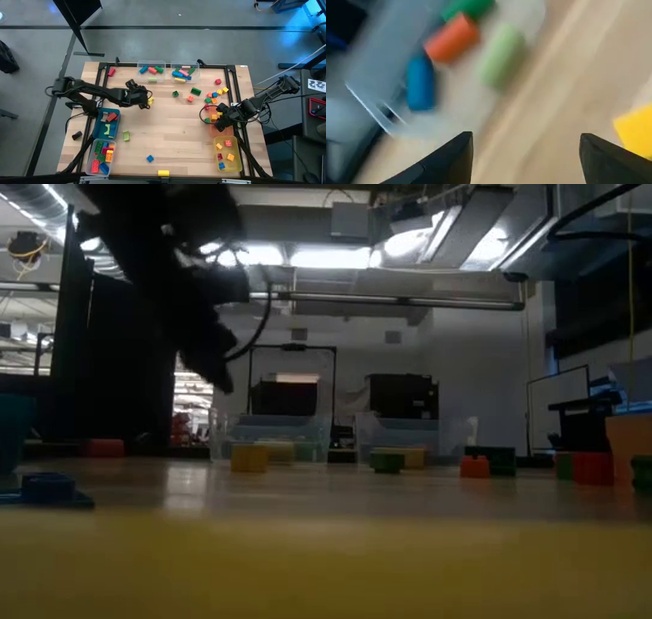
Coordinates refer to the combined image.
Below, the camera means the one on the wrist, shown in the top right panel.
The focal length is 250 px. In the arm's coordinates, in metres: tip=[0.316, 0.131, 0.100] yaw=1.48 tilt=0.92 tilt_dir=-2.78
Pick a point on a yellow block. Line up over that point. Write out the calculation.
Yellow block: pixel (648, 132)
Where the gripper would land: (580, 178)
Error right in the image ≈ 0.053 m
Error up in the image ≈ 0.019 m
Image right, in the arm's axes = (cos(yaw), sin(yaw)) = (cos(1.48), sin(1.48)) = (0.091, 0.996)
Image up, in the arm's axes = (-sin(yaw), cos(yaw)) = (-0.996, 0.091)
Move = error right × image right + error up × image up = 0.053 × (0.091, 0.996) + 0.019 × (-0.996, 0.091) = (-0.014, 0.055) m
Goal = tip + move = (0.316, 0.131) + (-0.014, 0.055) = (0.302, 0.186) m
Distance to move = √((-0.014)² + 0.055²) = 0.057 m
Lined up to begin with (within 0.02 m)? 0.057 ≥ 0.02, so no
